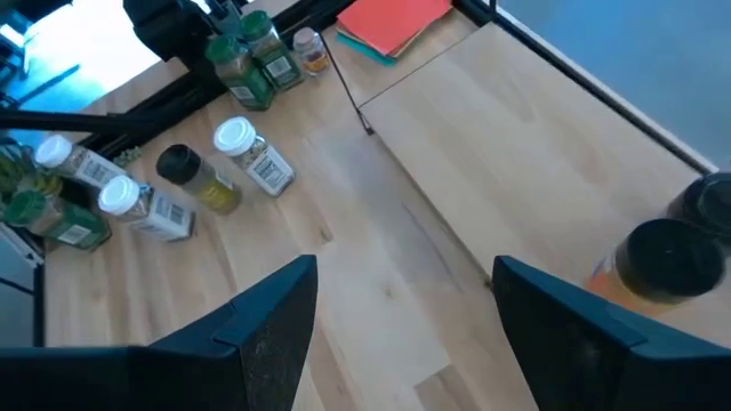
> If the arm reached for the image centre instead of the black lid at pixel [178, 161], which way would it need to shift to reach the black lid, left or right?
left
> If the white-lidded jar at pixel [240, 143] were shoved to the right across the picture, would it head toward the edge or the middle?
the middle
